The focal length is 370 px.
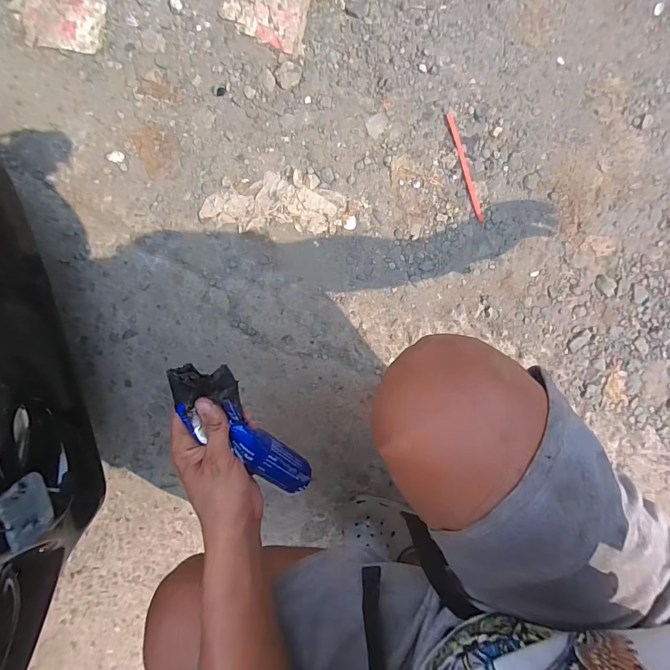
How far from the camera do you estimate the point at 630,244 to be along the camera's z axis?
0.71 metres

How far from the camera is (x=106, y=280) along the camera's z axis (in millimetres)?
663

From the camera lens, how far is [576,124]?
2.212 feet

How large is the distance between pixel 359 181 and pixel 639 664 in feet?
2.19

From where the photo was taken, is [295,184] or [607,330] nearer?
[295,184]

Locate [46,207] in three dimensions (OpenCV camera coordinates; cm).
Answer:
(-50.4, -22.3, 64.6)

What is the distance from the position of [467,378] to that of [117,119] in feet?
2.41

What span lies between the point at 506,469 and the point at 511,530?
0.156 feet

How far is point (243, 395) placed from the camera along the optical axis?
693mm

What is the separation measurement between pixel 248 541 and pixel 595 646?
0.26 m

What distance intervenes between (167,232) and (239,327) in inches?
8.38

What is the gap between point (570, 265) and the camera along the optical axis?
28.02 inches

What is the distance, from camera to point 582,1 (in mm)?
645

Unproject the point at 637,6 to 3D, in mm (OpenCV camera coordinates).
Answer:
(528, -574, 647)

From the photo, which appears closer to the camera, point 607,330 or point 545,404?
point 545,404

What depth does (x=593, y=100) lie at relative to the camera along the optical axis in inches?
26.27

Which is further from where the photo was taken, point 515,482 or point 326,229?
point 326,229

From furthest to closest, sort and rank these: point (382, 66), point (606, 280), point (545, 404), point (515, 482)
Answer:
1. point (606, 280)
2. point (382, 66)
3. point (545, 404)
4. point (515, 482)

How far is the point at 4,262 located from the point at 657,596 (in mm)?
747

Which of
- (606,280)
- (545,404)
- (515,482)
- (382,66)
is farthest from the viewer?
(606,280)

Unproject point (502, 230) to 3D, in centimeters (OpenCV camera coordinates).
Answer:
(31.4, -19.6, 69.4)

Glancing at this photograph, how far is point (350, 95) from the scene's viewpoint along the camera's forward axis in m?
0.65

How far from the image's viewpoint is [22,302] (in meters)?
0.47
